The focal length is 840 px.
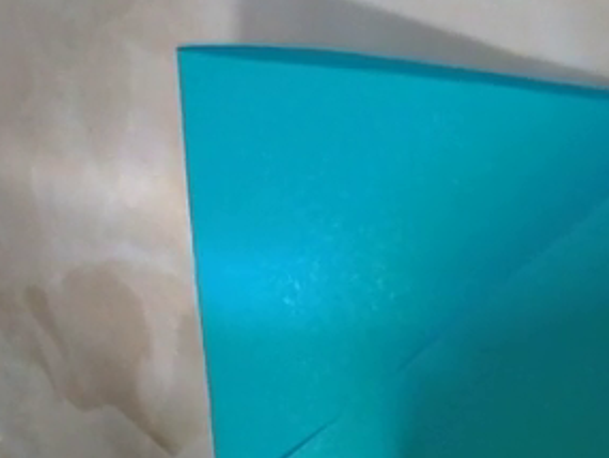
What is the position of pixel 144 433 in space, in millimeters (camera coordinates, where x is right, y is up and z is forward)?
(-25, -32, 134)

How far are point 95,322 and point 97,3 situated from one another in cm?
5.0

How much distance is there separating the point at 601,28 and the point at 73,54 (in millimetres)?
83

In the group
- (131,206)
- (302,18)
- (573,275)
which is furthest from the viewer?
(131,206)

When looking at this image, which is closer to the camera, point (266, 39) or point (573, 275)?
point (573, 275)

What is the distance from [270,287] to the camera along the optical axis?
98mm

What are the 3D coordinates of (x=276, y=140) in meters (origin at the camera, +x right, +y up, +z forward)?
(-0.003, 0.009, 0.092)

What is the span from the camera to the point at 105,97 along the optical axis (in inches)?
4.79

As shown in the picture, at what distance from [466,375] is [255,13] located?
0.151ft

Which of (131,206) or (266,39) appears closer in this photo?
(266,39)

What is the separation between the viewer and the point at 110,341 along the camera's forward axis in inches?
5.34

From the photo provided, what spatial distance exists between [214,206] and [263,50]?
0.020m

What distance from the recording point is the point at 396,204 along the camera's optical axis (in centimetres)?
8.2

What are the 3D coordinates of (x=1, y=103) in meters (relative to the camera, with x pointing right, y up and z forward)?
(-0.050, 0.021, 0.147)

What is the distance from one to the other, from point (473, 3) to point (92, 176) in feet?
0.239

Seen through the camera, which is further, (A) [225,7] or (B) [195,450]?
(B) [195,450]

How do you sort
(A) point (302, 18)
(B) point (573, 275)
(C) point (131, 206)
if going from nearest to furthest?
(B) point (573, 275) < (A) point (302, 18) < (C) point (131, 206)

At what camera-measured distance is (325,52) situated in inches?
3.45

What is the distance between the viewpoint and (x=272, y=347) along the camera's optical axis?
0.329 ft

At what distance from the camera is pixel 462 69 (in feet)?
0.248

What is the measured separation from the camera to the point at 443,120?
0.076 metres

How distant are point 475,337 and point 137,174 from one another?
0.196 feet

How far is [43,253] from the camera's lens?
146 mm
